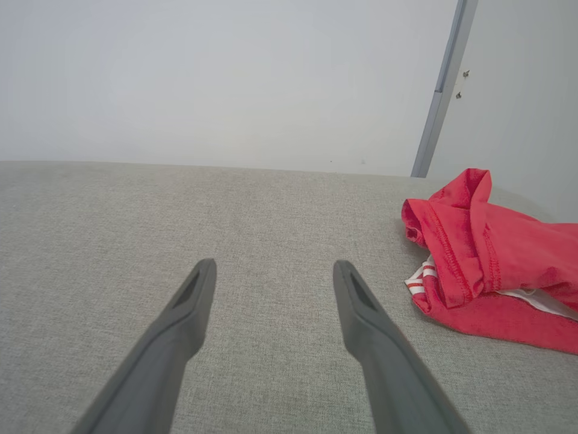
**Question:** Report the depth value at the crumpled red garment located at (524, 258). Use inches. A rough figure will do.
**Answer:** 9 in, roughly.

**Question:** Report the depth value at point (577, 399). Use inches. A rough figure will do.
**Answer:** 7 in, roughly.

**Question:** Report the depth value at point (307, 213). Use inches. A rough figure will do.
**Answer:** 13 in, roughly.

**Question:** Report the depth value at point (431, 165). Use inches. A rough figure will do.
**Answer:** 27 in, roughly.

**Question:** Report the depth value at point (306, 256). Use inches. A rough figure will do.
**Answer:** 11 in, roughly.

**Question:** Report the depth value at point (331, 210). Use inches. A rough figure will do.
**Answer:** 13 in, roughly.

